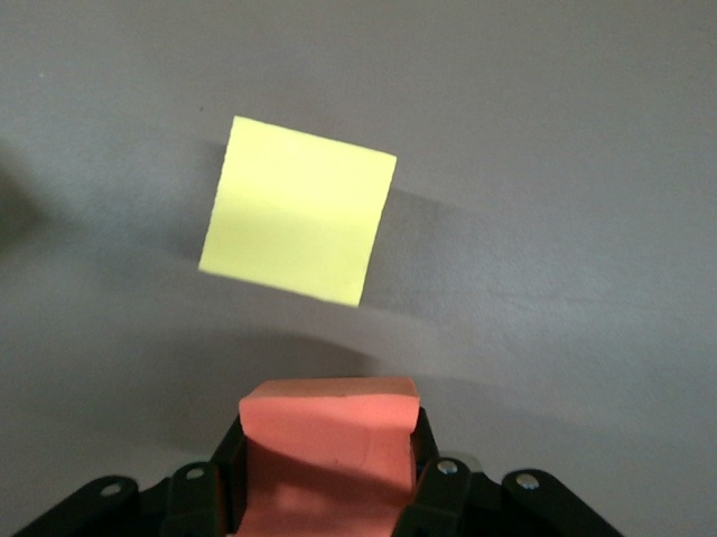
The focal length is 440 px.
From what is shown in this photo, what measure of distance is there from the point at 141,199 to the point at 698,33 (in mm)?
306

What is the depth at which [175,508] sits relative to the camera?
0.312ft

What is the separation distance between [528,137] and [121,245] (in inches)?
8.63

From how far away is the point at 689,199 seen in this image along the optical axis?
23.0cm

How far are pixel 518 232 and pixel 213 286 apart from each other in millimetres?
161

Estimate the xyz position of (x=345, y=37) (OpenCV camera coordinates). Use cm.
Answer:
(-0.8, -12.1, 22.4)

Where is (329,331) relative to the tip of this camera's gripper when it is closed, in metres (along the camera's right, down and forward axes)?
(-0.005, -0.028, 0.061)

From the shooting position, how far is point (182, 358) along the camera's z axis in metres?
0.22

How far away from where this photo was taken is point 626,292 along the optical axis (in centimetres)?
22.9

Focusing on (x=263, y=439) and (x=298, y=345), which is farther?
(x=298, y=345)

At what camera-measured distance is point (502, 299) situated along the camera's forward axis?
22.8 cm

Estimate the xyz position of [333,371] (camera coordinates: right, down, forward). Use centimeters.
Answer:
(-1.4, 5.3, 22.5)

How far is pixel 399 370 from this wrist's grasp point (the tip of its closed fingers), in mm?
70

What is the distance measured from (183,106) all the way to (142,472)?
0.626ft

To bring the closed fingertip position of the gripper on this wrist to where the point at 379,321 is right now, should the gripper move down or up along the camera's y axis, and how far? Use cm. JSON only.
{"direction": "up", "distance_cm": 3.3}

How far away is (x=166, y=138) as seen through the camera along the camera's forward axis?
222 millimetres

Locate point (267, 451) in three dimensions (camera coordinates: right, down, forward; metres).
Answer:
(-0.030, 0.058, 0.137)

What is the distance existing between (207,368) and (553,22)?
0.26 meters

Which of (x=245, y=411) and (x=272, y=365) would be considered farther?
(x=272, y=365)

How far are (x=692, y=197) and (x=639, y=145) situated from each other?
0.04 metres

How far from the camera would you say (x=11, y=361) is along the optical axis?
220 mm

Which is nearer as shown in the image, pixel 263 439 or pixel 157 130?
pixel 263 439

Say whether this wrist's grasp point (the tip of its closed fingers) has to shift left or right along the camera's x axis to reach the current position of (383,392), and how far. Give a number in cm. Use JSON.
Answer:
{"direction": "right", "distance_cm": 1.8}

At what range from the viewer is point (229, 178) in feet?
0.53

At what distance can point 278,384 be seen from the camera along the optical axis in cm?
16.0
